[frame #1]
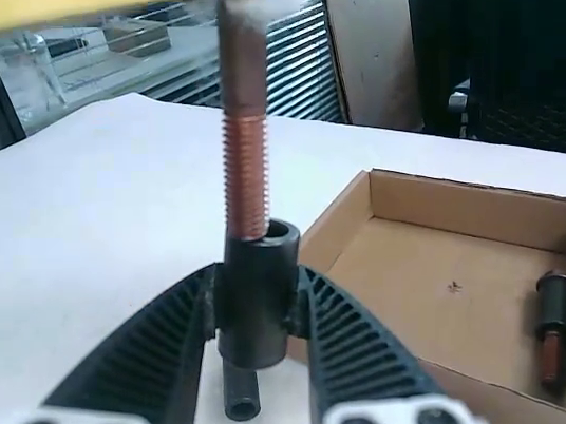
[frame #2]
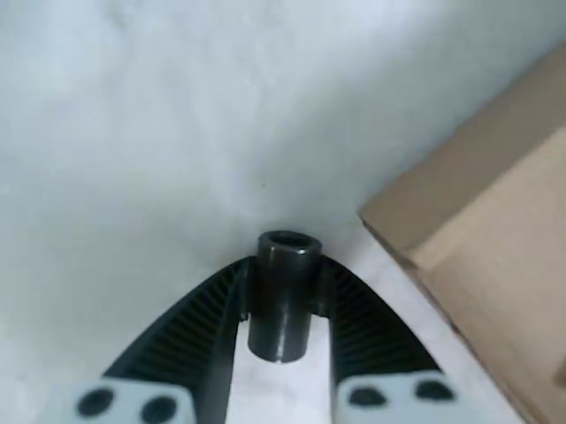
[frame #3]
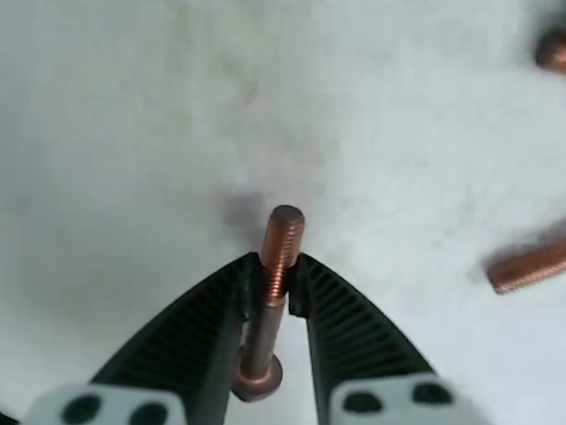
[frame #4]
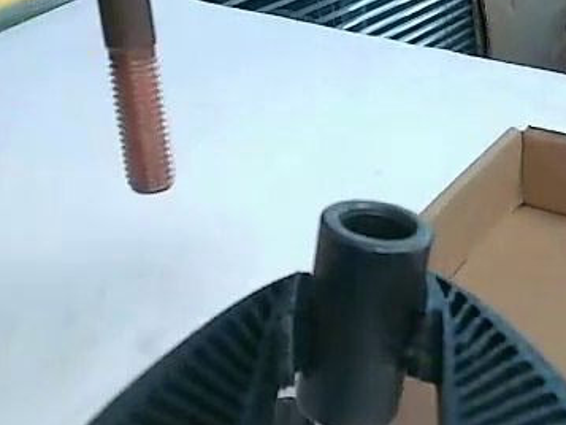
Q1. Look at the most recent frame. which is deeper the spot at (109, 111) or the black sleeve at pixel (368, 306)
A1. spot at (109, 111)

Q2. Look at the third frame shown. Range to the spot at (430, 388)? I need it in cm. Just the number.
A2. 7.8

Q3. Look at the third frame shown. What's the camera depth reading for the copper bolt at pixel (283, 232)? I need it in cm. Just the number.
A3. 11.8

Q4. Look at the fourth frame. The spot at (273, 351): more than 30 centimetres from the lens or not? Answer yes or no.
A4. No.

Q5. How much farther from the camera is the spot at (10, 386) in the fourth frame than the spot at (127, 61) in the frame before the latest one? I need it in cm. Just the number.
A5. 16.6

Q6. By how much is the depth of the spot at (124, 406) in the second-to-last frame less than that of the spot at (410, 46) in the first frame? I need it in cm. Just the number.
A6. 131.8

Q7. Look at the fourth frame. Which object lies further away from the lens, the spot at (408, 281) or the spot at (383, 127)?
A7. spot at (383, 127)

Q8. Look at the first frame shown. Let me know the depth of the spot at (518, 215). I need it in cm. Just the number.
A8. 31.1

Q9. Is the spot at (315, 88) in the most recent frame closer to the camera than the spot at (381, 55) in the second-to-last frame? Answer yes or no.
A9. No.

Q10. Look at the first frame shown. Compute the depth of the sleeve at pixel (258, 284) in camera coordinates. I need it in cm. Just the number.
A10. 12.0

